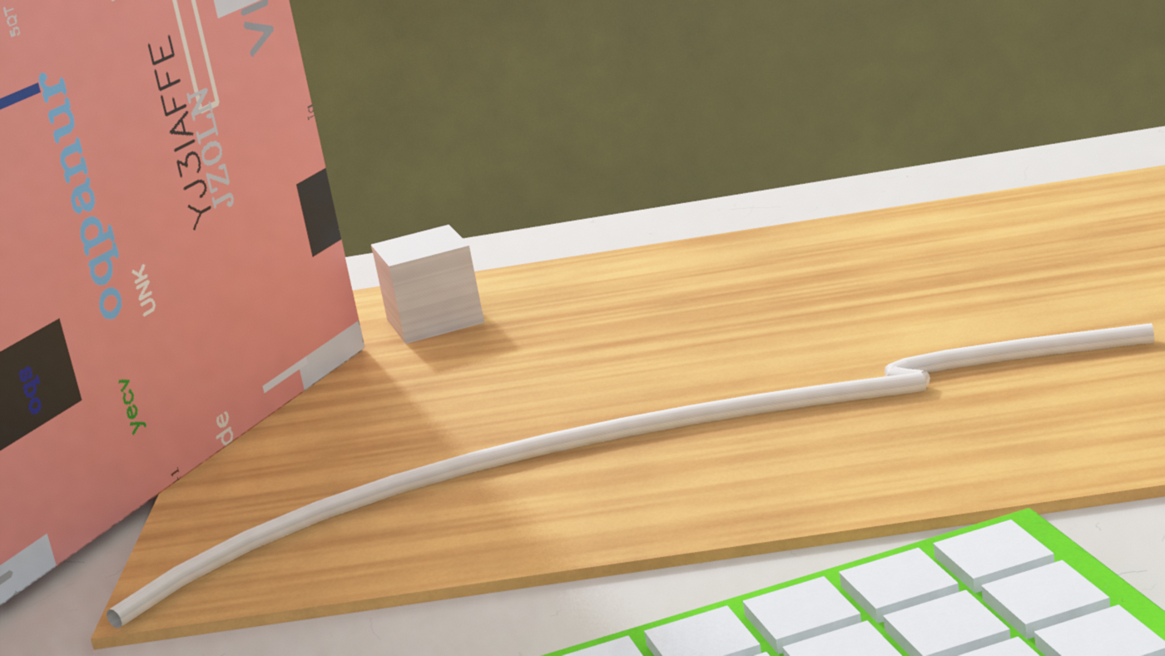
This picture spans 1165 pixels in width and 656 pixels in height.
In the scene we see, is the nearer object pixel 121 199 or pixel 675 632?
pixel 675 632

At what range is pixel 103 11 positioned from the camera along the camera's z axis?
47.3 cm

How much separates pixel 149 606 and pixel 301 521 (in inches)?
1.61

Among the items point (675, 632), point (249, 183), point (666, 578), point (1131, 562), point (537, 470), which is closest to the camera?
point (675, 632)

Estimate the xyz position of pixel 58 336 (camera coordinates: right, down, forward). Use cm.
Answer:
(-11.9, 0.2, 46.4)

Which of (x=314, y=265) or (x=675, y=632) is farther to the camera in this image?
(x=314, y=265)

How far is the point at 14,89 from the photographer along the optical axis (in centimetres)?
45.0

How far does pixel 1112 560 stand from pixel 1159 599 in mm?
18

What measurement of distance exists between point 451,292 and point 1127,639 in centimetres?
26.8

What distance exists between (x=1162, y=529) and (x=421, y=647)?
0.148 meters

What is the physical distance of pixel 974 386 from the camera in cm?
47.5

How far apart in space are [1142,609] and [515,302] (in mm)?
265

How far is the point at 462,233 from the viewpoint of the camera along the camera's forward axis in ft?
3.336

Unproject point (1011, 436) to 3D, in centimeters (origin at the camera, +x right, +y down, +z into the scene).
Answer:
(9.4, 2.4, 44.7)

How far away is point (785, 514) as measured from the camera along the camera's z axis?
0.430m

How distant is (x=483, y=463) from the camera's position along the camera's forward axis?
0.475 meters

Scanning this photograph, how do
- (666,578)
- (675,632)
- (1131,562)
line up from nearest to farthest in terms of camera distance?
(675,632), (1131,562), (666,578)

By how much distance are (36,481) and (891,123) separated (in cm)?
61.8

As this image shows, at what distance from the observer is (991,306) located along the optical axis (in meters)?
0.519

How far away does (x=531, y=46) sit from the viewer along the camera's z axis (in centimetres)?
98.3

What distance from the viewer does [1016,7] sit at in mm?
978

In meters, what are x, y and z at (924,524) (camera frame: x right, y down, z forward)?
(0.070, 0.040, 0.419)
